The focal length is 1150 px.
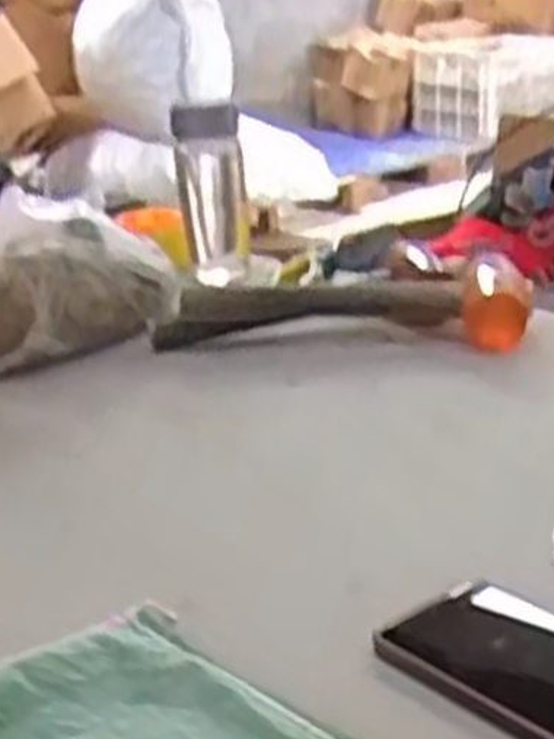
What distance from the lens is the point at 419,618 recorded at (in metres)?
0.56

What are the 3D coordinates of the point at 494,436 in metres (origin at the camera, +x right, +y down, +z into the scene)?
(0.149, 0.046, 0.780)

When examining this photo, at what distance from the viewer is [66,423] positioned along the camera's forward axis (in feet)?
2.96

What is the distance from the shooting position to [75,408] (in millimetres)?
927

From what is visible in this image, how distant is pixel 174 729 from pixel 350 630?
110 millimetres

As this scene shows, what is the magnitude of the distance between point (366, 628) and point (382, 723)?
0.07 m

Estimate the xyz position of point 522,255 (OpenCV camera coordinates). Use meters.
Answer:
(0.381, -0.173, 1.802)

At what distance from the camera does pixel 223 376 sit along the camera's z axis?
3.214 ft

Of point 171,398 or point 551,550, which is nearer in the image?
point 551,550

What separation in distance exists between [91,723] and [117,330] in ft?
1.87

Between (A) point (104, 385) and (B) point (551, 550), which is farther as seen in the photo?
(A) point (104, 385)

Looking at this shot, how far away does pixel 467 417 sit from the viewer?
81.6 cm

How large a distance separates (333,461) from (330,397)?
0.13 metres

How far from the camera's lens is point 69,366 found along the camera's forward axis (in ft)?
3.32

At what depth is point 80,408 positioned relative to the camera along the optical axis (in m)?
0.93

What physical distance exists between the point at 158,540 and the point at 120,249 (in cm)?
36.7

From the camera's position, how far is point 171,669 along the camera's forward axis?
0.54 meters

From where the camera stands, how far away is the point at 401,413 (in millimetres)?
831

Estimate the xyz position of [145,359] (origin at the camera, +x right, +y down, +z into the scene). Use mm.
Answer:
(-114, -7, 1020)

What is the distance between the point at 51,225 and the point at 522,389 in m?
0.41
